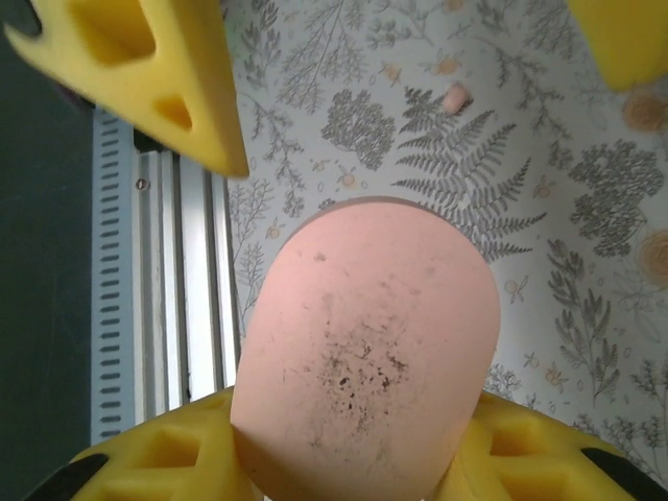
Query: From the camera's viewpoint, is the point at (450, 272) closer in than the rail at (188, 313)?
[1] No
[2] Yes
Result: [2]
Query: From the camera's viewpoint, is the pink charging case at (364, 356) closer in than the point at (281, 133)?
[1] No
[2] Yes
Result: [2]
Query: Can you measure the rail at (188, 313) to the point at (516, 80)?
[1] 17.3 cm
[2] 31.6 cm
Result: [2]
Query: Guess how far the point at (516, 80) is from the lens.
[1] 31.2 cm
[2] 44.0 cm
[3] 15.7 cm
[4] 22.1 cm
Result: [1]
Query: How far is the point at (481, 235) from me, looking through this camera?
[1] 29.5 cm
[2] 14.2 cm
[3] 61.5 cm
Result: [1]
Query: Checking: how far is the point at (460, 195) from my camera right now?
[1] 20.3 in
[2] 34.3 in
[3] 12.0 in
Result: [3]
